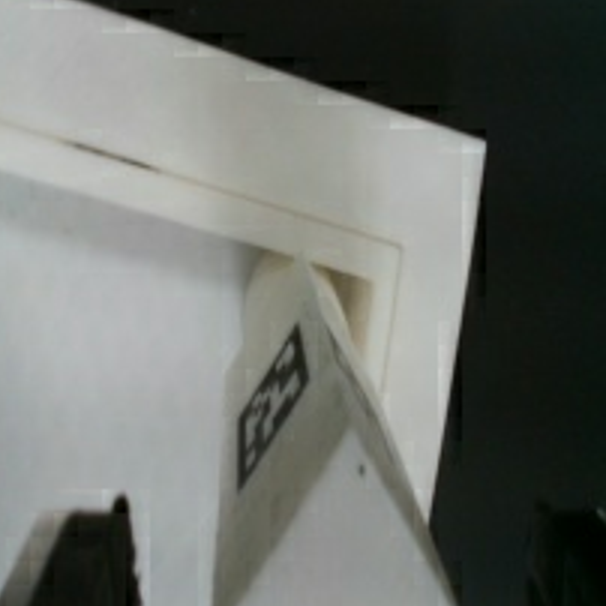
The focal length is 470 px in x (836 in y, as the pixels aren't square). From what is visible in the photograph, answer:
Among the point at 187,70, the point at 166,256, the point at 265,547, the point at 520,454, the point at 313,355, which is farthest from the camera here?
the point at 520,454

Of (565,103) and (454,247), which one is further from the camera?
(565,103)

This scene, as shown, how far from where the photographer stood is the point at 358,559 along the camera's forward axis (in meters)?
0.078

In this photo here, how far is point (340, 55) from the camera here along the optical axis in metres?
0.157

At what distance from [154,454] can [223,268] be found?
46mm

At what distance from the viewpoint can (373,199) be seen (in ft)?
0.454

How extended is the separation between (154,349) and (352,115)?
8.2 cm

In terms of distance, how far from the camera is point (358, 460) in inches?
2.98

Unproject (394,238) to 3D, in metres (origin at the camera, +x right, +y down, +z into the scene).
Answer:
(0.027, -0.011, 0.141)

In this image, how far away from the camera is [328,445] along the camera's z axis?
7.7cm

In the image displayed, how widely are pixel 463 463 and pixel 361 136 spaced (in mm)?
92

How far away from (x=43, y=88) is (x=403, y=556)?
0.110 meters

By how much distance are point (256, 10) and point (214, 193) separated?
0.136 ft

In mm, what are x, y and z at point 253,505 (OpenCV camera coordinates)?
(-9, 21, 89)

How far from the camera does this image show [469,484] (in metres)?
0.187

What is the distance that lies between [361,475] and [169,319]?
0.104 m

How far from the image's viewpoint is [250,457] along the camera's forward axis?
0.331ft

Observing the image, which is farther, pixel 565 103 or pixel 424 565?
pixel 565 103

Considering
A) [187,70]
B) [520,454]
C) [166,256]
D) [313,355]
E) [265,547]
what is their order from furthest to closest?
1. [520,454]
2. [166,256]
3. [187,70]
4. [313,355]
5. [265,547]

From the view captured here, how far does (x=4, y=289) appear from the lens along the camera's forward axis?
0.155 metres

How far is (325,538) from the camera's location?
0.253 ft

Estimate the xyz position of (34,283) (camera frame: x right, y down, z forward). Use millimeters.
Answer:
(-89, -4, 156)
